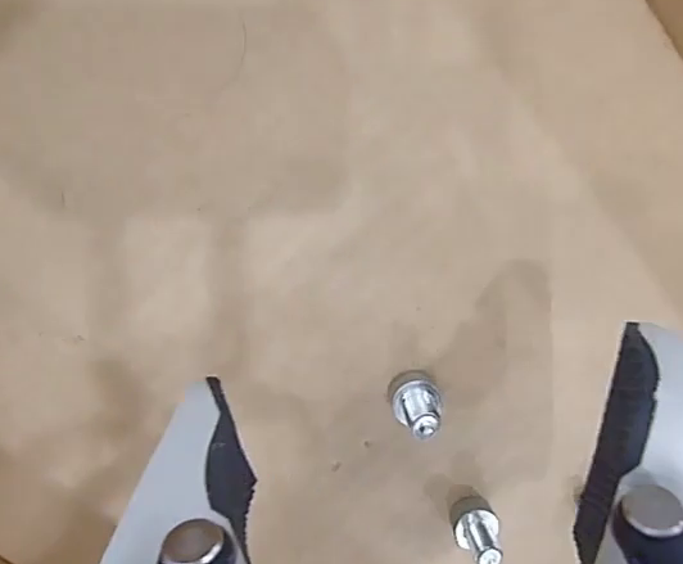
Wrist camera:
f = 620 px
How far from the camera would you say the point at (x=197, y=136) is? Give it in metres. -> About 0.146 meters
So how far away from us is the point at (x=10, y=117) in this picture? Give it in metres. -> About 0.143 meters
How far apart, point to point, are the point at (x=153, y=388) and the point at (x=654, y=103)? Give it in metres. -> About 0.139 meters
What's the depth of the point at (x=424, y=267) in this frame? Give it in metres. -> About 0.152 meters
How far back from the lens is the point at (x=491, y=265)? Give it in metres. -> About 0.152 meters
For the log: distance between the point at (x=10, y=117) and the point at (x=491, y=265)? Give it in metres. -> About 0.105 meters
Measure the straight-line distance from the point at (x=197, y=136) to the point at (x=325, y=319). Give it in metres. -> About 0.048 meters
